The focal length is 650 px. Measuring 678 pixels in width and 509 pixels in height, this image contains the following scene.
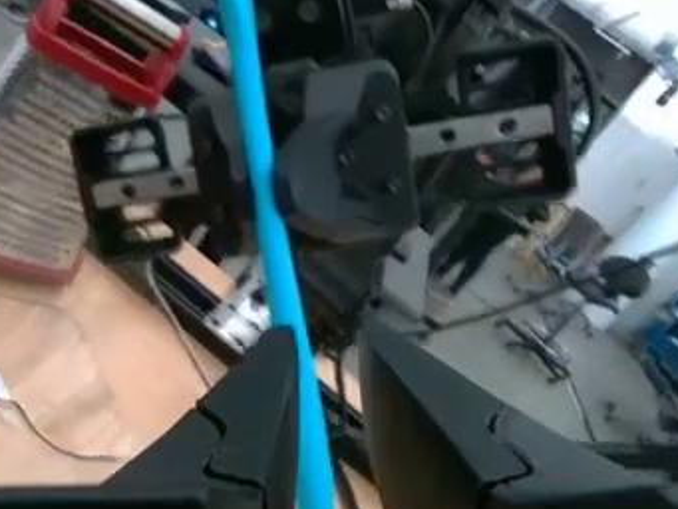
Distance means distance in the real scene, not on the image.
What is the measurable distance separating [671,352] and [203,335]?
5.15m

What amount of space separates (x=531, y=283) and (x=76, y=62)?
15.656 ft

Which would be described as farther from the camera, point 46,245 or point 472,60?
point 46,245

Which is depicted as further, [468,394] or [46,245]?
[46,245]

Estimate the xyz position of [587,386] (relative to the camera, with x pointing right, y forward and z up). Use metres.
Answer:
(1.846, 5.108, -0.990)

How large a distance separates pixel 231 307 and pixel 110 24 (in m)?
0.34

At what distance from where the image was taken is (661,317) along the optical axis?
16.698 feet

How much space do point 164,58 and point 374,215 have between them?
14.08 inches

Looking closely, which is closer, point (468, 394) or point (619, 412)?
point (468, 394)

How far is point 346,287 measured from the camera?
0.61m

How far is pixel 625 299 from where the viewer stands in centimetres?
510.8

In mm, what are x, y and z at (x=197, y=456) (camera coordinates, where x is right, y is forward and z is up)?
(-14, 63, -20)

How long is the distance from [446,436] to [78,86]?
18.97 inches

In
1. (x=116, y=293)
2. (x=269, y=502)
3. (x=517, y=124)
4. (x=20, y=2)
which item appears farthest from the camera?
(x=20, y=2)

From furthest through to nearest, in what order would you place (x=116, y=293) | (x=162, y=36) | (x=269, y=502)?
(x=116, y=293) > (x=162, y=36) > (x=269, y=502)

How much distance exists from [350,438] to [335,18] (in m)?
0.49

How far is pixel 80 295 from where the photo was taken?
578 mm

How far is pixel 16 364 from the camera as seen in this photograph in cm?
45.5

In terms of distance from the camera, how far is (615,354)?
515.1 cm

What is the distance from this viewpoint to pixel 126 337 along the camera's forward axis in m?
0.57

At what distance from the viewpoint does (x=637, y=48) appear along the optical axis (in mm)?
4676

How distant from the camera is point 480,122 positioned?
22.7cm

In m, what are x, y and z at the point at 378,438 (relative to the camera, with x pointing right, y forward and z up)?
(0.005, 0.095, -0.027)
